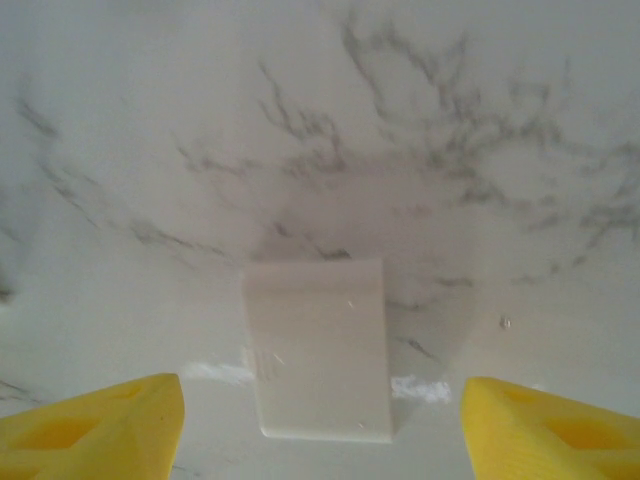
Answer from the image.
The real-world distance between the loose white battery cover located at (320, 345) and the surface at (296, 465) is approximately 50 mm.
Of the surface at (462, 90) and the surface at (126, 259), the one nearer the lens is the surface at (462, 90).
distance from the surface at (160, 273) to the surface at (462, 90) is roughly 101 mm
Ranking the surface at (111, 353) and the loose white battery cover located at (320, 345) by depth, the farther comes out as the surface at (111, 353).
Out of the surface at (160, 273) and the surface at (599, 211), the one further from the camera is the surface at (160, 273).
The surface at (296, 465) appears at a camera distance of 128 mm.
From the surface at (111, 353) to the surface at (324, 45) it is 119 mm.
